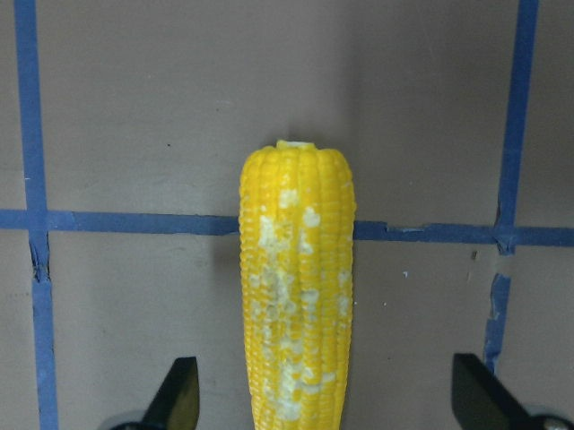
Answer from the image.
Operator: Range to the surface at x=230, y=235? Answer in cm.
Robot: 21 centimetres
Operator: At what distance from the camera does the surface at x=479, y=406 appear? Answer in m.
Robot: 0.12 metres
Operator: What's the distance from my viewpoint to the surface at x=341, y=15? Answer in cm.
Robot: 20 centimetres
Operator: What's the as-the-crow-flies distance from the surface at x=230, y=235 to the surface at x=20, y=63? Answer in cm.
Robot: 13 centimetres
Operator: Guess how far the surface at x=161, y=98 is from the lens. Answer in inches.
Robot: 8 inches
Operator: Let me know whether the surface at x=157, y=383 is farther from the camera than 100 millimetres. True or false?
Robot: true
